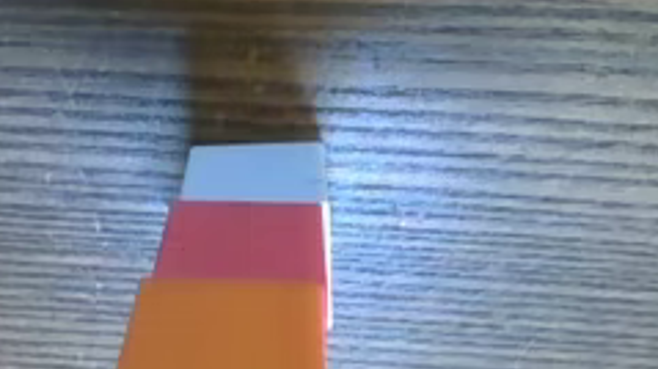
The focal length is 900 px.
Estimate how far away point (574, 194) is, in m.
0.175
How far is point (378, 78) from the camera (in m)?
0.168
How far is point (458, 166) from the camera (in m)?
0.174
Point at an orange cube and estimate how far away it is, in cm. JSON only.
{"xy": [224, 342], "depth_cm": 10.1}
